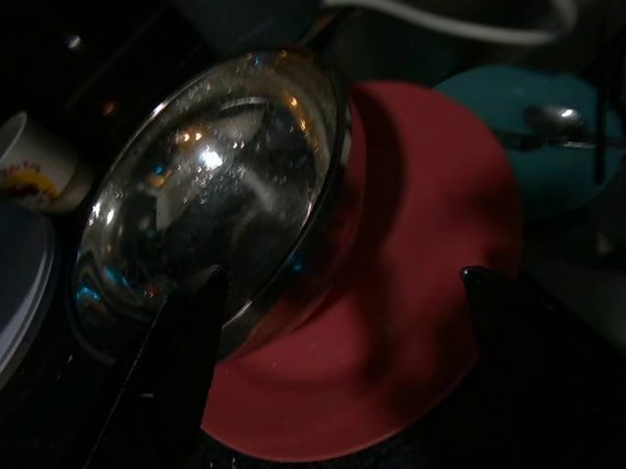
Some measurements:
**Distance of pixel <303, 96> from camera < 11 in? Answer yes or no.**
Yes

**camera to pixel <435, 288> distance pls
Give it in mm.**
179 mm

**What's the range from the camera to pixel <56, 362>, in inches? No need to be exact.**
13 in

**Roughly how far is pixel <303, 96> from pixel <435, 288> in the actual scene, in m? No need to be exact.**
0.11 m

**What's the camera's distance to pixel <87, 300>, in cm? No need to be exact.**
21 cm

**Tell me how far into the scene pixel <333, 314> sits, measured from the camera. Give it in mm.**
206 mm

